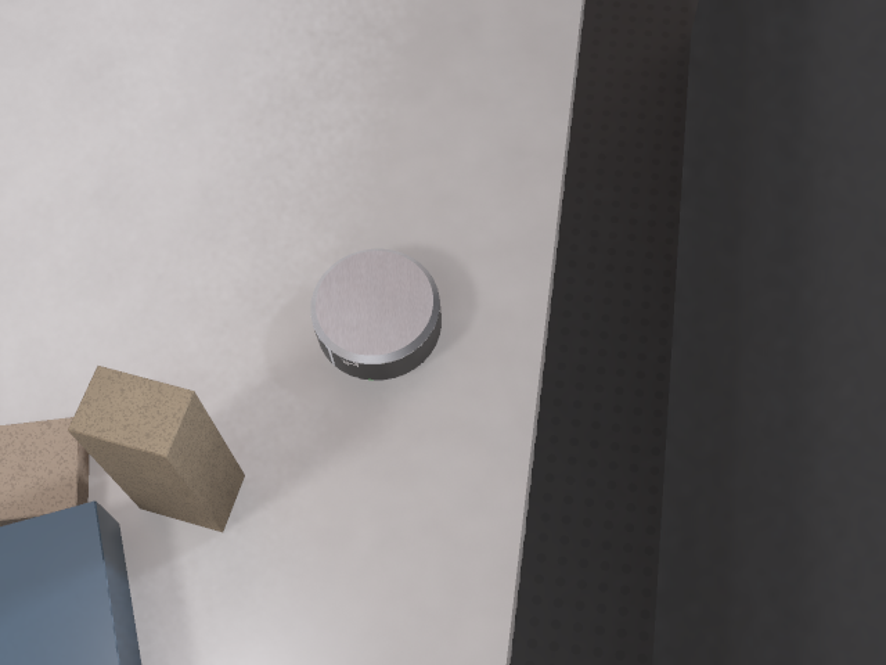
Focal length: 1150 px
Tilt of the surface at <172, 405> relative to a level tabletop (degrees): 0°
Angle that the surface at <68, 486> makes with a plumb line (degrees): 89°
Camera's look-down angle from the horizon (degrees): 64°
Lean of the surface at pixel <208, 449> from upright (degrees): 0°
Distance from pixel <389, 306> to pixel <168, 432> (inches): 7.6 in
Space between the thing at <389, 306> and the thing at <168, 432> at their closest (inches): 3.6 in
